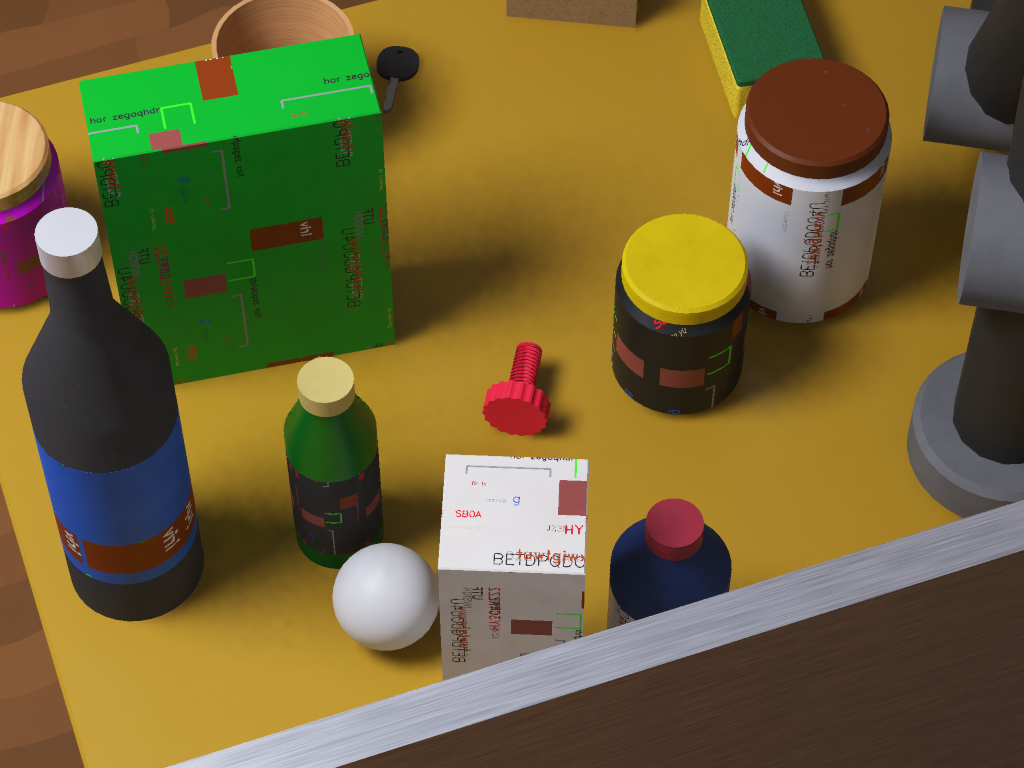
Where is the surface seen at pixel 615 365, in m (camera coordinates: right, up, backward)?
(0.061, 0.011, -1.599)

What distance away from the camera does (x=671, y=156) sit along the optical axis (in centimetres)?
171.5

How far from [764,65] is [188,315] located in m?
0.410

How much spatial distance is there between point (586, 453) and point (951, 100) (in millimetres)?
298

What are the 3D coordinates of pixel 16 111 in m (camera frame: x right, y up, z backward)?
(-0.292, 0.161, -1.599)

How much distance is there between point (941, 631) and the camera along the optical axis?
1.032m

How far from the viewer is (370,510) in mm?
1505

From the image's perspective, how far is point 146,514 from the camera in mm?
1437

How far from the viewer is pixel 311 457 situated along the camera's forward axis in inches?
57.15

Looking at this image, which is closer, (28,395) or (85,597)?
(28,395)

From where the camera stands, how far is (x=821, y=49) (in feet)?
5.800

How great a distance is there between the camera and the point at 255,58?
1479 mm

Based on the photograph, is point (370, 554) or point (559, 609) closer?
point (559, 609)

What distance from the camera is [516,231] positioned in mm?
1680

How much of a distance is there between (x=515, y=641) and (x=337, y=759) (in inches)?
16.63

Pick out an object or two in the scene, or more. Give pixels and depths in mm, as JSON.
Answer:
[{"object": "box", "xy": [510, 558], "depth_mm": 1318}, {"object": "jar", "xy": [681, 314], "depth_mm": 1518}]

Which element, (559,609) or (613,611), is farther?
(613,611)

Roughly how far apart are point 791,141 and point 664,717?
1.930 ft
